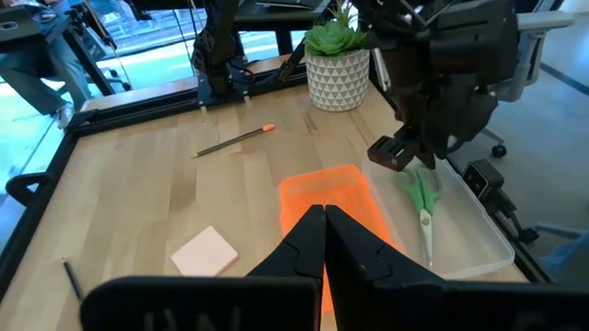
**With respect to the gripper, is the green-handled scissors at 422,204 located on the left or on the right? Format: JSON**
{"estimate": "right"}

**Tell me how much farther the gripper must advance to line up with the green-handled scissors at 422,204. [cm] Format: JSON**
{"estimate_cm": 30.9}

